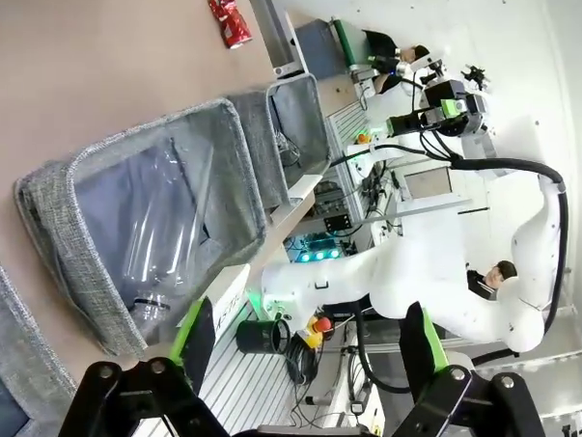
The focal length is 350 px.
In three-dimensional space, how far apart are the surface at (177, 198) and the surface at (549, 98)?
11.7ft.
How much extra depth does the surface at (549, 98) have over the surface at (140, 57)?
7.0ft.
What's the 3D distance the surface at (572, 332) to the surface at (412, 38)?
10.9ft.
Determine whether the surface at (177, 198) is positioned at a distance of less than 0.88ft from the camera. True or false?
False.
